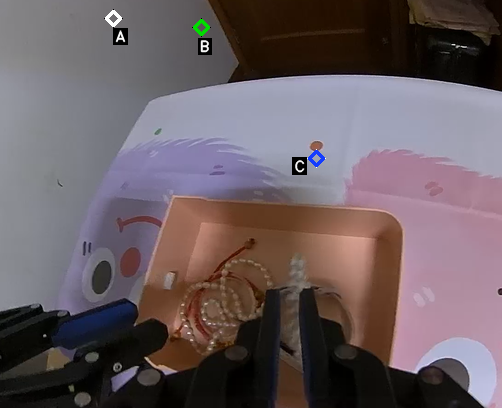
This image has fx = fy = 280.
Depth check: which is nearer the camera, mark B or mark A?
Mark A
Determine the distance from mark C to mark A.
Approximately 96.8 cm
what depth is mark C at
Approximately 25.5 cm
